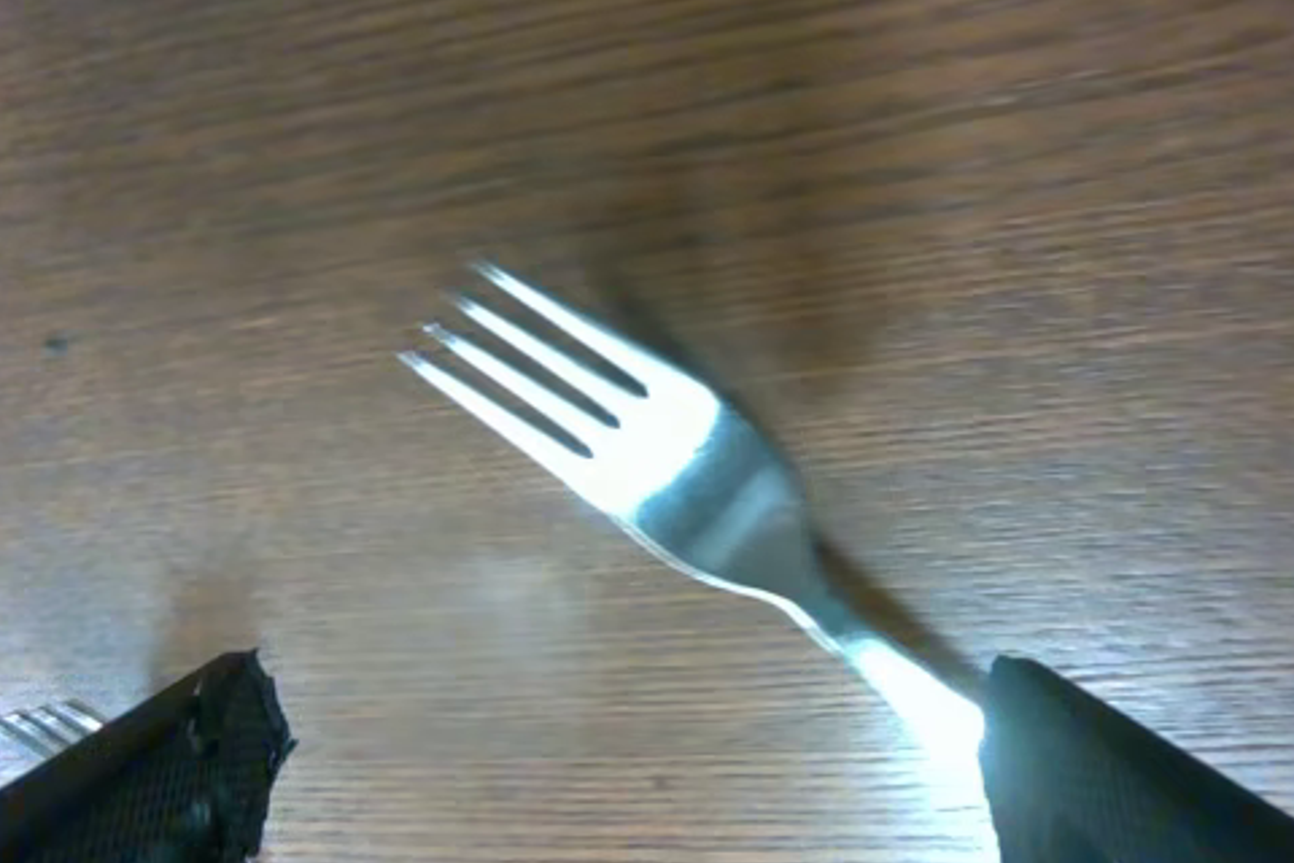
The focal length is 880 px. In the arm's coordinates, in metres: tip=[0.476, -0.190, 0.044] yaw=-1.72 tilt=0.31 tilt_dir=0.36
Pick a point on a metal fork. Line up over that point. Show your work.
Metal fork: pixel (661, 454)
Where the gripper would land: (667, 547)
Error right in the image ~ -0.001 m
Error up in the image ~ 0.015 m
Image right, in the arm's axes = (cos(yaw), sin(yaw)) = (cos(-1.72), sin(-1.72)) = (-0.149, -0.989)
Image up, in the arm's axes = (-sin(yaw), cos(yaw)) = (0.989, -0.149)
Move = error right * image right + error up * image up = -0.001 * (-0.149, -0.989) + 0.015 * (0.989, -0.149) = (0.015, -0.001) m
Target = tip + move = (0.476, -0.190) + (0.015, -0.001) = (0.491, -0.191) m
Distance to move = sqrt(0.015**2 + (-0.001)**2) = 0.015 m
Lined up before the move (within 0.02 m)? 0.015 < 0.02, so yes
